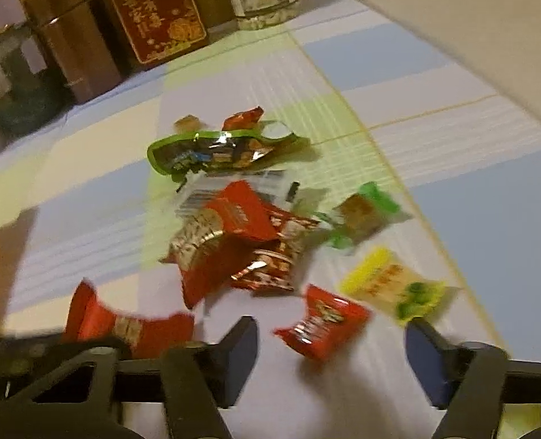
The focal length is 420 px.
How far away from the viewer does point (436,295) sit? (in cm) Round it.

approximately 18 cm

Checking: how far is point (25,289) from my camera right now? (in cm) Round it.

approximately 30 cm

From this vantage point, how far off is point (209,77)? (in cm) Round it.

approximately 48 cm

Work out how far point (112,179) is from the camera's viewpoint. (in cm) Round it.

approximately 37 cm

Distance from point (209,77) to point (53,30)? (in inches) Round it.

approximately 10 in

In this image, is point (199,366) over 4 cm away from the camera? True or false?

true

